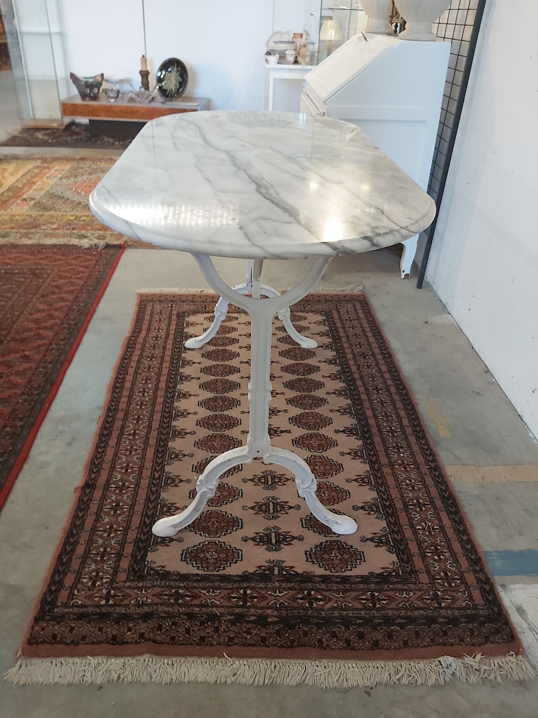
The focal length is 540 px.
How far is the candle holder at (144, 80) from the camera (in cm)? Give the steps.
Edges: (144, 67), (148, 91)
True size ≈ 21.4 cm
Apparent size = sqrt((148 - 144)^2 + (91 - 67)^2) = 24 px
Depth = focal length * true size / apparent size = 540 * 21.4 / 24 = 481.5 cm
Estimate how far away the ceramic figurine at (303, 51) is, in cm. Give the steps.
Edges: (301, 41), (301, 65)
True size ≈ 20.1 cm
Apparent size = 65 - 41 = 24 px
Depth = focal length * true size / apparent size = 540 * 20.1 / 24 = 452.2 cm
